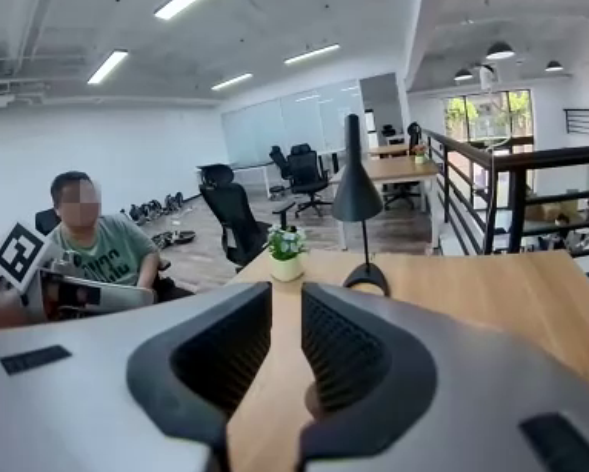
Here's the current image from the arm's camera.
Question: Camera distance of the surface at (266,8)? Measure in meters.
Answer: Roughly 2.66m.

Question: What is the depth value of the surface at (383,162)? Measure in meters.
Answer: About 2.51m.

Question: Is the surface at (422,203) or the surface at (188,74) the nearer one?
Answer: The surface at (422,203).

